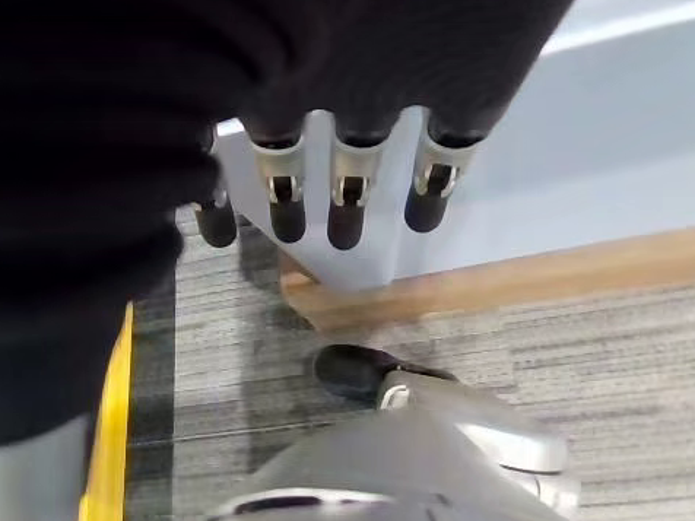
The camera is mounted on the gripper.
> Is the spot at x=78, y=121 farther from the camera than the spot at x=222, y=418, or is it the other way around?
the spot at x=222, y=418
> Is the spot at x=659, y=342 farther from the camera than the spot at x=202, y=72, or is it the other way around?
the spot at x=659, y=342
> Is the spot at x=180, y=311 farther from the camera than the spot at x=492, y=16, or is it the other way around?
the spot at x=180, y=311
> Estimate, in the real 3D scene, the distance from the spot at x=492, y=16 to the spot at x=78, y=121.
about 64 mm
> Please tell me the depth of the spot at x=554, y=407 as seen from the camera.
about 588 mm
